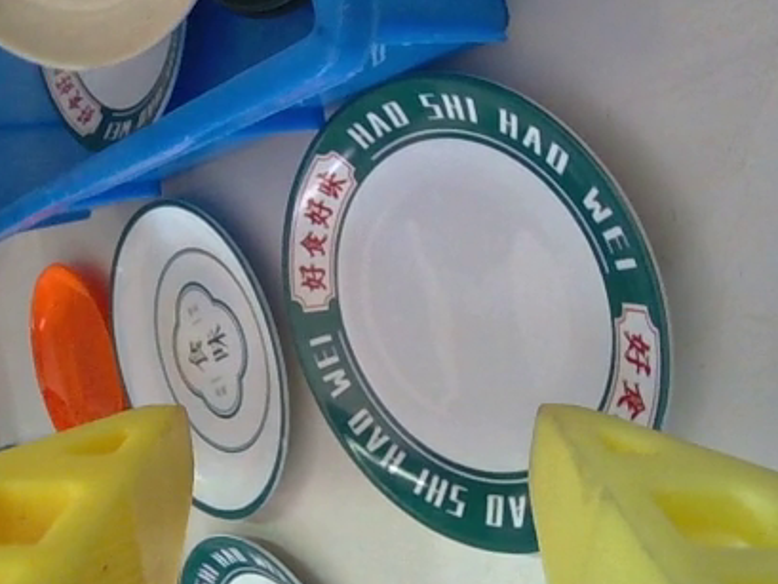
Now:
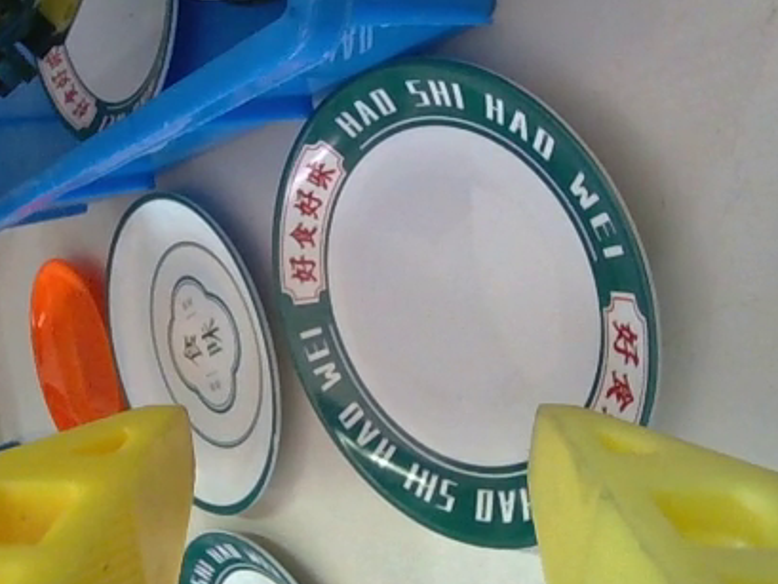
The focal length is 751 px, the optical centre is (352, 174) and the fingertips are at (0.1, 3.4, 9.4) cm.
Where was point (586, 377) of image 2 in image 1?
[598, 386]
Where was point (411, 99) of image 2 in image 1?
[424, 112]
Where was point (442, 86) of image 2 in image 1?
[455, 100]
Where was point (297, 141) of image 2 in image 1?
[308, 151]
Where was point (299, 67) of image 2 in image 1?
[323, 85]
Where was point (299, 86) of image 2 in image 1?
[314, 99]
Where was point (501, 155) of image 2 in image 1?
[514, 168]
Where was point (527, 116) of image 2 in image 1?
[541, 131]
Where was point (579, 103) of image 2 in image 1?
[592, 119]
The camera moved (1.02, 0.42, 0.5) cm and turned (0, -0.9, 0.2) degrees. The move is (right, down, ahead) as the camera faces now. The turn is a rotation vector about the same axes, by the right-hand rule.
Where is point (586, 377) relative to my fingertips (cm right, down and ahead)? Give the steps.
Same point in image 1: (598, 386)
Lens distortion: small
Without the rotation = (598, 386) rotated by (0, 0.9, -0.2) degrees = (612, 386)
Parallax in x = 612 − 586 = 26 px
Pixels from centre = 612 − 352 = 260 px
Depth = (focal length × move right − pixels from centre × move ahead) / parallax = (751 × 1.02 − 260 × 0.5) / 26 = (766.02 − 130) / 26 = 636.02 / 26 = 24.5 cm
Right of the camera = (x − centre x) × depth / focal length = (586 − 352) × 24.5 / 751 = 7.6 cm
Down from the camera = (y − centre y) × depth / focal length = (377 − 174) × 24.5 / 751 = 6.6 cm
Offset = (right, down, depth) − fingertips = (7.6, 6.6, 24.5) − (0.1, 3.4, 9.4) = (7.5, 3.2, 15.1) cm
Between the fingers? no
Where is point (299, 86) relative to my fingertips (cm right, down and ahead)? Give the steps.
Same point in image 1: (314, 99)
Lens distortion: small
Without the rotation = (314, 99) rotated by (0, 0.9, -0.2) degrees = (326, 99)
Parallax in x = 326 − 299 = 27 px
Pixels from centre = 326 − 352 = -26 px
Depth = (focal length × move right − pixels from centre × move ahead) / parallax = (751 × 1.02 − (-26) × 0.5) / 27 = (766.02 − (-13)) / 27 = 779.02 / 27 = 28.9 cm
Right of the camera = (x − centre x) × depth / focal length = (299 − 352) × 28.9 / 751 = -2.0 cm
Down from the camera = (y − centre y) × depth / focal length = (86 − 174) × 28.9 / 751 = -3.4 cm
Offset = (right, down, depth) − fingertips = (-2.0, -3.4, 28.9) − (0.1, 3.4, 9.4) = (-2.1, -6.8, 19.5) cm
Between the fingers? no
